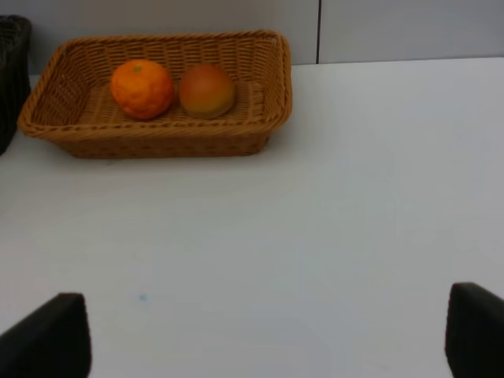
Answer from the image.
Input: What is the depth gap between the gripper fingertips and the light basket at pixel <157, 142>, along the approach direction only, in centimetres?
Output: approximately 41 cm
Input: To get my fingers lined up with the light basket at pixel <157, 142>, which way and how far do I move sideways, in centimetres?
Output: left 11 cm
